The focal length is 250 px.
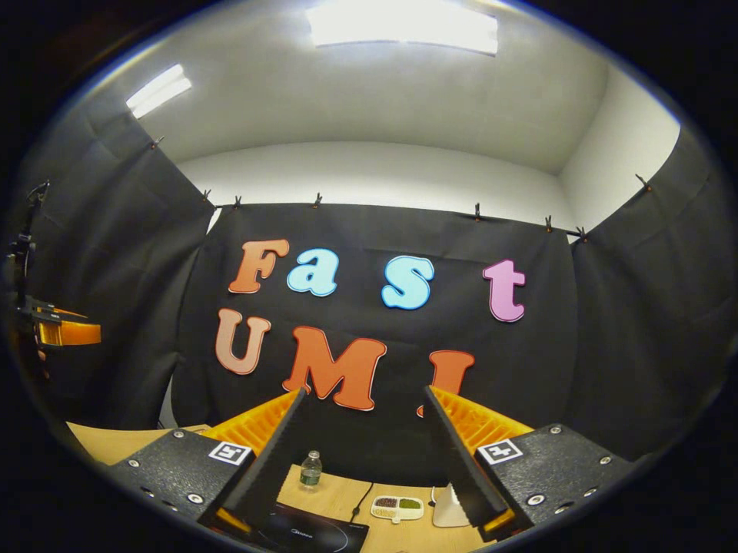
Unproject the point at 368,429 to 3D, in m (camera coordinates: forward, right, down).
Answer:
(0.679, -0.001, 0.582)

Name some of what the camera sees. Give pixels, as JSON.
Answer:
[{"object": "cooktop", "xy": [314, 534]}, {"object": "white block", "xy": [445, 508]}, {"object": "bottle", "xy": [310, 468]}, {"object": "divided dish", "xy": [397, 506]}]

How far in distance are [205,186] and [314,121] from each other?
141.8 centimetres

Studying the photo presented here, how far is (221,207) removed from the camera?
1.15m

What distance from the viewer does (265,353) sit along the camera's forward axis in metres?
0.79

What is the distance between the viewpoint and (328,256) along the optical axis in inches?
35.49

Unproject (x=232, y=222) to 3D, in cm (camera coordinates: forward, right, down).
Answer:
(107.6, -68.2, -31.3)

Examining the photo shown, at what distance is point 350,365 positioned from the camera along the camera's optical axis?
0.74 meters

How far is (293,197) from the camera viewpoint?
194.2 cm

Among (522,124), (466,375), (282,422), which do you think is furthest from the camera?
(522,124)

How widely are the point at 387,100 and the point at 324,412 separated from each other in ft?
8.05

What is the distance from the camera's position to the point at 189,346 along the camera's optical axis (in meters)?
0.81

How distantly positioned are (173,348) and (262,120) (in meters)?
2.38

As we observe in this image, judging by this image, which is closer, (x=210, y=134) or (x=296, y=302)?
(x=296, y=302)

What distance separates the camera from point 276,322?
2.687ft

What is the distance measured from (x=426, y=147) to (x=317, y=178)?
44.00 inches

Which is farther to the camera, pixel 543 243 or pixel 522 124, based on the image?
pixel 522 124

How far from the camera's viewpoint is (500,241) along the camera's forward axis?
0.85 meters
